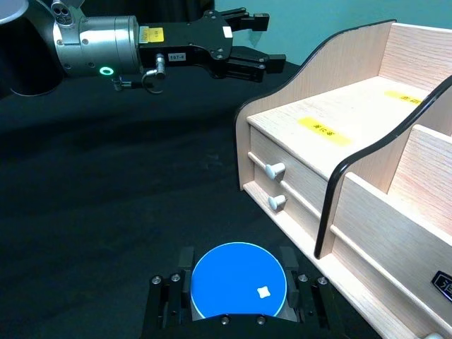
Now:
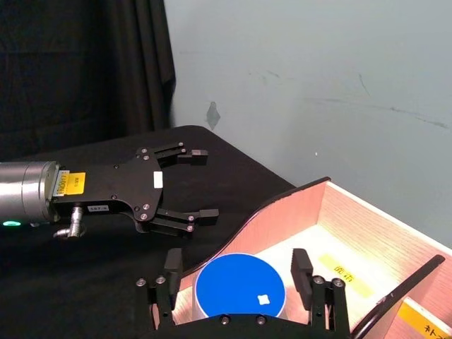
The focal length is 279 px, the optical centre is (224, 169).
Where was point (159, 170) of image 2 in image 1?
[227, 25]
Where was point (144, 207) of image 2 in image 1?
[219, 50]
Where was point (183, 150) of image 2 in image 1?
[246, 13]
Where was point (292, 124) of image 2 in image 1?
[343, 14]
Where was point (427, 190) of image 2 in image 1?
out of view
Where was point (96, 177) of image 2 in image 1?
[172, 31]
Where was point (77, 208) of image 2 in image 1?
[160, 55]
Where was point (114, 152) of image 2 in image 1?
hidden
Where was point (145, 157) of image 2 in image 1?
[213, 17]
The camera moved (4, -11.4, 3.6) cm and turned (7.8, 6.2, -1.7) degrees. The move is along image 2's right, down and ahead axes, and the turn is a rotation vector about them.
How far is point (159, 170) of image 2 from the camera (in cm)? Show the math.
Same point in image 1: (227, 25)
Lens distortion: small
With the camera's turn undone = (227, 25) rotated by (-7.8, -6.2, 1.7) degrees = (201, 69)
Parallax in y = 69 - 170 = -101 px
Pixels from centre = 69 - 169 = -100 px
Depth = (focal length × move down - pixels from centre × move ahead) / parallax = (279 × (-11.4) - (-100) × 3.6) / (-101) = (-3180.6 - (-360)) / (-101) = -2820.6 / (-101) = 27.9 cm
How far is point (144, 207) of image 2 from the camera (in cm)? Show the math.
Same point in image 1: (219, 50)
Lens distortion: small
With the camera's turn undone = (219, 50) rotated by (-7.8, -6.2, 1.7) degrees = (192, 92)
Parallax in y = 92 - 207 = -115 px
Pixels from centre = 92 - 169 = -77 px
Depth = (focal length × move down - pixels from centre × move ahead) / parallax = (279 × (-11.4) - (-77) × 3.6) / (-115) = (-3180.6 - (-277.2)) / (-115) = -2903.4 / (-115) = 25.2 cm
